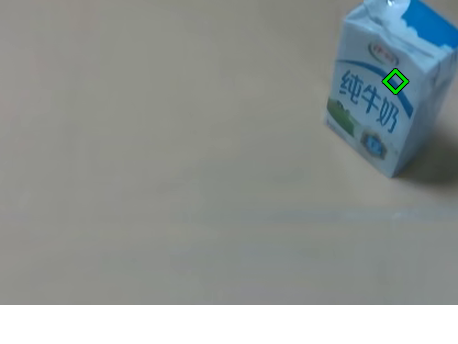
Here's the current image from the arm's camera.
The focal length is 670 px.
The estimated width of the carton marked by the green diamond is 7.7 cm.
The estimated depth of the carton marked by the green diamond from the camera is 38.5 cm.
